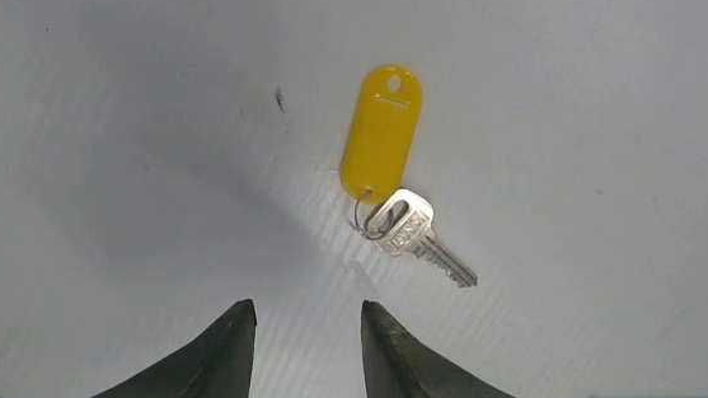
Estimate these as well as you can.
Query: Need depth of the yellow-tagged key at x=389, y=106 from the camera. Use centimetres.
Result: 17.3 centimetres
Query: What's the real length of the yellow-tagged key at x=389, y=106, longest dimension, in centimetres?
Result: 4.8 centimetres
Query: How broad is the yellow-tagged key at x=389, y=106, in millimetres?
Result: 21 millimetres
